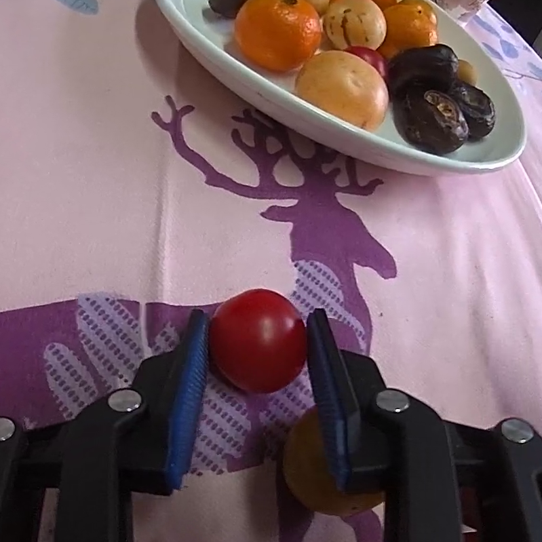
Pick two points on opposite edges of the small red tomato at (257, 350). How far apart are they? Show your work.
Actual size: about 3.1 cm
Edges: (257, 288), (257, 394)
Apparent size = 394 - 288 = 106 px
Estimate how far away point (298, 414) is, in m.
0.12
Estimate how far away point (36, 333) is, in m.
0.11
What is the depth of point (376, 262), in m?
0.17
